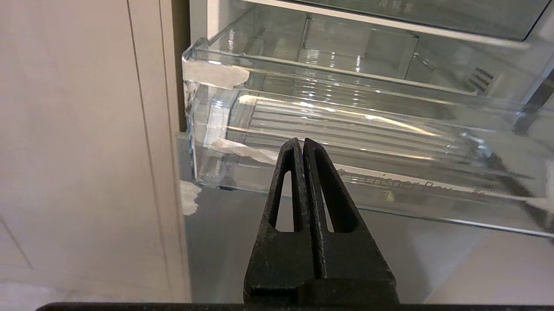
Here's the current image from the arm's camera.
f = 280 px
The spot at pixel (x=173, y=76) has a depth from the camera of 52 centimeters.
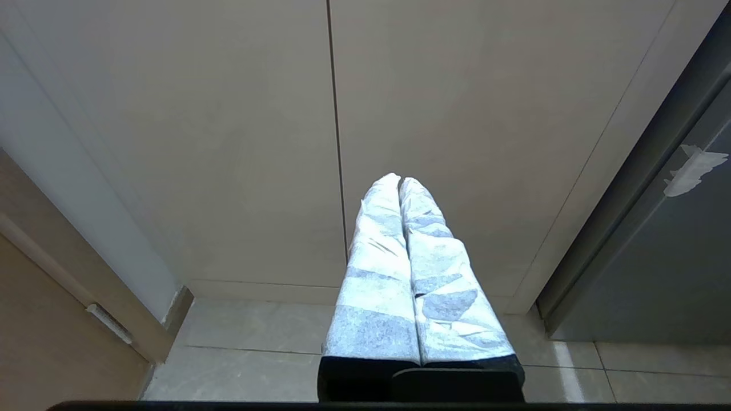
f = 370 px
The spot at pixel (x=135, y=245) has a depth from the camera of 90 centimeters.
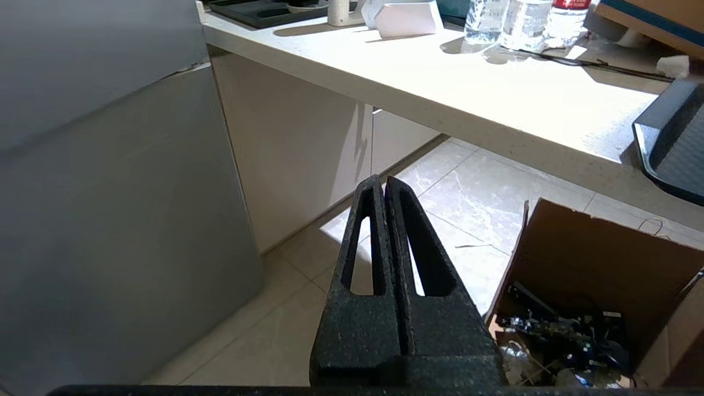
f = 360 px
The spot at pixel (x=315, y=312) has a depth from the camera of 108 centimeters.
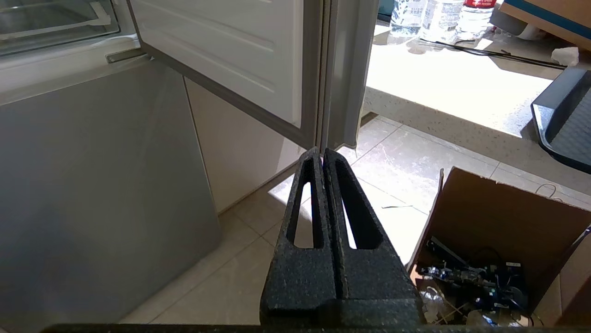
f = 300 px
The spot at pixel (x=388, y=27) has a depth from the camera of 69 centimeters.
